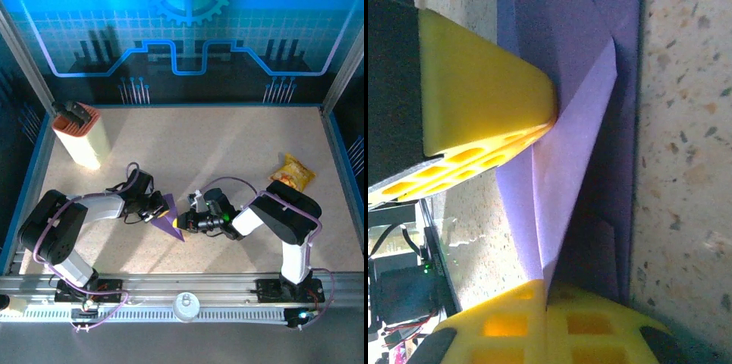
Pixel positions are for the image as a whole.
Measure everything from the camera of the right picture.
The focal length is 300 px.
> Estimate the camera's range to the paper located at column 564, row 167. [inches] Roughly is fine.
3 inches
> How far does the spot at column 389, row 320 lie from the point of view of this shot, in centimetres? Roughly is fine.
32 centimetres
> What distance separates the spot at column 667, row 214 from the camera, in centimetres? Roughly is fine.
7 centimetres
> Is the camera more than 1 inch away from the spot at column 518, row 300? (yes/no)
yes
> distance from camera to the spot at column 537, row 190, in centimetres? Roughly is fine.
10 centimetres
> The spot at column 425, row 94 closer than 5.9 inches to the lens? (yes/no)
yes
